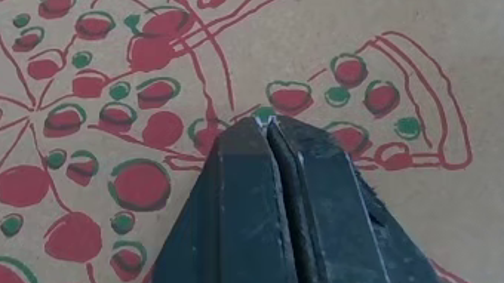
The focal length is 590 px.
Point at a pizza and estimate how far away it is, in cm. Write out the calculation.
Position in the image: (383, 98)
Edge pixels: (258, 104), (455, 99)
Size in the image = sqrt((455 - 258)**2 + (104 - 99)**2) = 197 px
Physical size ~ 3.5 cm
Distance from the camera = focal length * physical size / size in the image = 590 * 3.5 / 197 = 10.5 cm
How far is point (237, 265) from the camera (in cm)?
6.1
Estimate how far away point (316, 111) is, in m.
0.106
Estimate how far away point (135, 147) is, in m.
0.106
